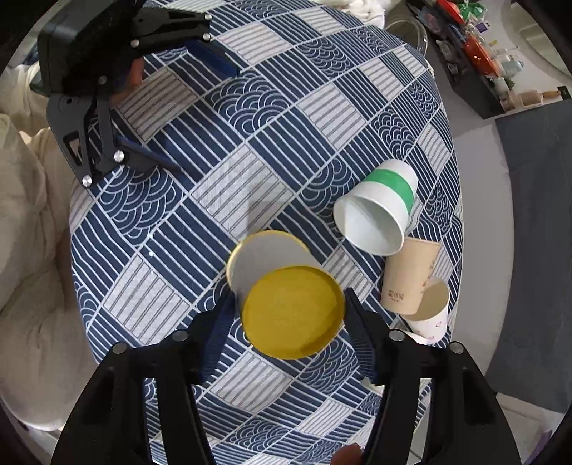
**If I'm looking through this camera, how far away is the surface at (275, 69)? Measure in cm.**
20.8 centimetres

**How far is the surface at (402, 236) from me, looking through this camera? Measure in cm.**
17.0 centimetres

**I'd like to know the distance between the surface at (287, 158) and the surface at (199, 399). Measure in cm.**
28.6 centimetres

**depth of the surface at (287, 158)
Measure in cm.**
21.6 centimetres

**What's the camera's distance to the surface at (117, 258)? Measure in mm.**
166 millimetres

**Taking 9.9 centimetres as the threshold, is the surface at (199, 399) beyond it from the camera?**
Yes

